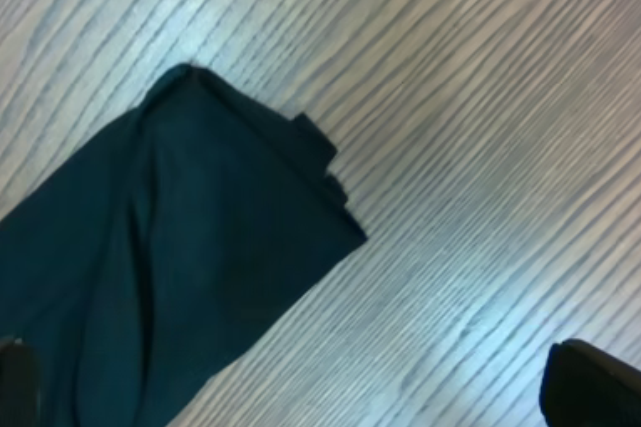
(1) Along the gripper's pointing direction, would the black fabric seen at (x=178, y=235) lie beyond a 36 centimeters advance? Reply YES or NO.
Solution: NO
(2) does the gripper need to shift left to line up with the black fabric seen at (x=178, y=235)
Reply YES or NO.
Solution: YES
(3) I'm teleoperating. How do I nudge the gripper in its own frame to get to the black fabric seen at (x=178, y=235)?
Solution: 6.1 centimeters left, 8.2 centimeters down and 17.7 centimeters forward
